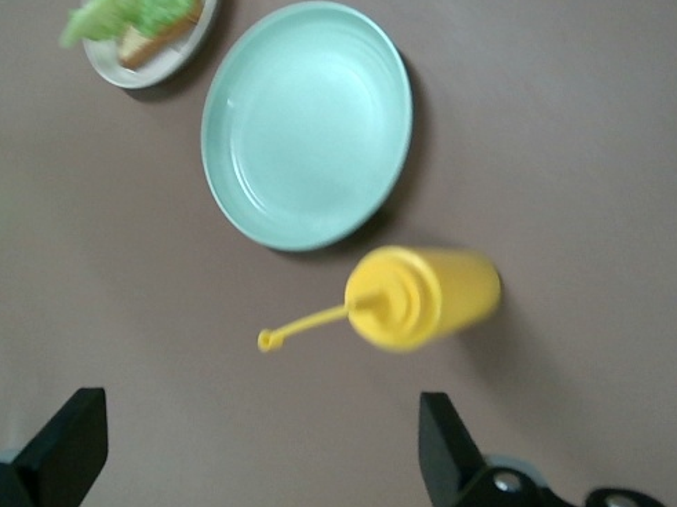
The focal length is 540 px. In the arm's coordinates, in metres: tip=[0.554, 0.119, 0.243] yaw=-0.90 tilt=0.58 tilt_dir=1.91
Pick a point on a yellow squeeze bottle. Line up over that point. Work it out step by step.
Yellow squeeze bottle: at (411, 296)
Where the gripper would land: (389, 346)
Offset right in the image ≈ 0.011 m
Offset up in the image ≈ 0.023 m
Image right, in the arm's axes = (cos(yaw), sin(yaw)) = (cos(-0.90), sin(-0.90)) = (0.622, -0.783)
Image up, in the arm's axes = (-sin(yaw), cos(yaw)) = (0.783, 0.622)
Move = offset right × image right + offset up × image up = 0.011 × (0.622, -0.783) + 0.023 × (0.783, 0.622) = (0.025, 0.006) m
New position = tip + move = (0.554, 0.119) + (0.025, 0.006) = (0.579, 0.125) m
Length of the move = √(0.025² + 0.006²) = 0.026 m
Already lined up (within 0.02 m)? 0.026 ≥ 0.02, so no
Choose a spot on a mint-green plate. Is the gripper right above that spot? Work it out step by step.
Mint-green plate: at (306, 124)
Where the gripper would land: (389, 346)
Offset right in the image ≈ -0.128 m
Offset up in the image ≈ 0.148 m
Image right, in the arm's axes = (cos(yaw), sin(yaw)) = (cos(-0.90), sin(-0.90)) = (0.622, -0.783)
Image up, in the arm's axes = (-sin(yaw), cos(yaw)) = (0.783, 0.622)
Move = offset right × image right + offset up × image up = -0.128 × (0.622, -0.783) + 0.148 × (0.783, 0.622) = (0.036, 0.192) m
New position = tip + move = (0.554, 0.119) + (0.036, 0.192) = (0.590, 0.311) m
Length of the move = √(0.036² + 0.192²) = 0.195 m
Lined up (within 0.02 m)? 0.195 ≥ 0.02, so no
